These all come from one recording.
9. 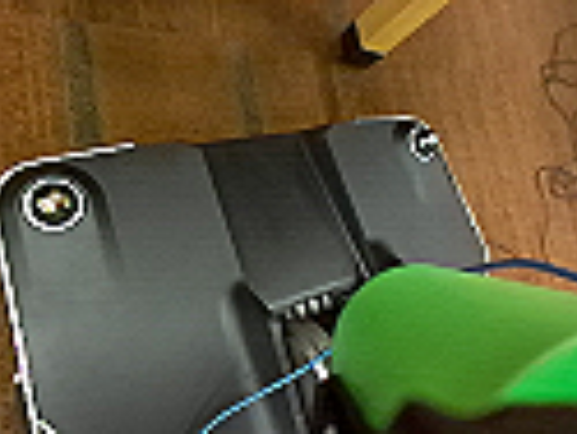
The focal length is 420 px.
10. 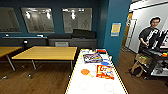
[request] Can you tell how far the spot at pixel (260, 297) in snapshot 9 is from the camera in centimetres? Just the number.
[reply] 49.9
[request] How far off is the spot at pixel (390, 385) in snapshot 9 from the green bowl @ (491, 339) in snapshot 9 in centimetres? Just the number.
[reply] 3.6
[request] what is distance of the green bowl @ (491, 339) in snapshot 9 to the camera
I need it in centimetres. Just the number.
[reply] 12.2
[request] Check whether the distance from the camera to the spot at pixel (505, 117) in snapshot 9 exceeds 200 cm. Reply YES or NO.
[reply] NO
